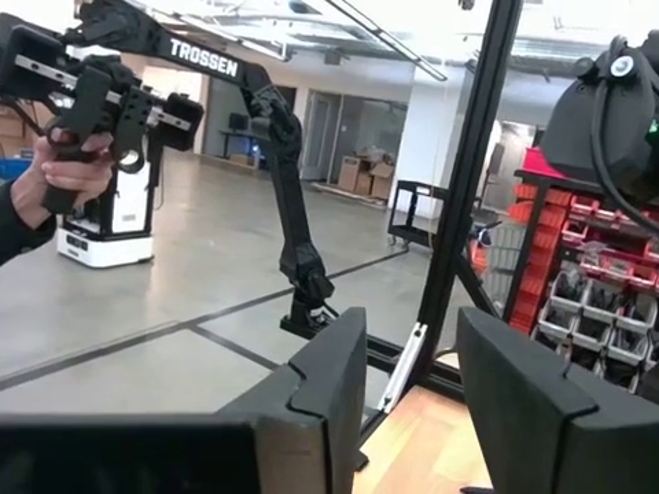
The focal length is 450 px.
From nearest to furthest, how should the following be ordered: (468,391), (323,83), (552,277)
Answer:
(468,391) → (552,277) → (323,83)

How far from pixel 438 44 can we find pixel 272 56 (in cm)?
209.7

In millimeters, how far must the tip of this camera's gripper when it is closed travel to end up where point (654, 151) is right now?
244

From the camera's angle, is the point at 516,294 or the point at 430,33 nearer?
the point at 516,294

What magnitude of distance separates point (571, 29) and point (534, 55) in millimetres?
415

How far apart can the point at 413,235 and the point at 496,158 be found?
48.20 inches

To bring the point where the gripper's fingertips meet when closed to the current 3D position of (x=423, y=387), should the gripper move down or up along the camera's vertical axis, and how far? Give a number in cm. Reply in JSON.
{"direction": "down", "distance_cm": 21.7}

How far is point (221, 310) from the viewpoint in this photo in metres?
2.955

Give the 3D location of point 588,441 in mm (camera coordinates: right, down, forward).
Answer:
(31, 23, 49)

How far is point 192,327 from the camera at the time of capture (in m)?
2.682

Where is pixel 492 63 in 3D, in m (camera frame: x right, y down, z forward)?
(0.231, -0.259, 0.609)

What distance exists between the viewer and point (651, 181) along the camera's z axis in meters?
0.279

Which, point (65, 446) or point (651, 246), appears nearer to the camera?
point (65, 446)

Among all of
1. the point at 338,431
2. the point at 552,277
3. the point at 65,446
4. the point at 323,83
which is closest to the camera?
the point at 65,446

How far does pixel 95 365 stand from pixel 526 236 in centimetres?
233.7

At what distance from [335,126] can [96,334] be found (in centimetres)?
415.3

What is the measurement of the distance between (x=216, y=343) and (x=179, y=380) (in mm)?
408

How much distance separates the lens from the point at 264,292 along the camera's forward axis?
133.81 inches

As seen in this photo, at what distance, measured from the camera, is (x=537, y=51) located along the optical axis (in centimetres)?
456.5

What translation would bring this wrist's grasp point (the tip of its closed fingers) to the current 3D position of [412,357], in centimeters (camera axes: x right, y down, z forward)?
(11.2, 15.5, 58.2)

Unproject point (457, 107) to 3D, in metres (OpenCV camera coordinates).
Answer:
(1.607, -1.737, 5.413)

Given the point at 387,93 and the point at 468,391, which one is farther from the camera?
the point at 387,93

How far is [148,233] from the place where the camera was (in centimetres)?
352.5

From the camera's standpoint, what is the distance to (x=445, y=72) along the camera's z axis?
5362 mm

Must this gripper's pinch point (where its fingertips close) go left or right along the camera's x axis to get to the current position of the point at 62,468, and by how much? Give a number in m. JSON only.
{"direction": "left", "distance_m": 0.041}

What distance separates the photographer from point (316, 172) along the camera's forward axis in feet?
19.605

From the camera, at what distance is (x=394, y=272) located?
429.7cm
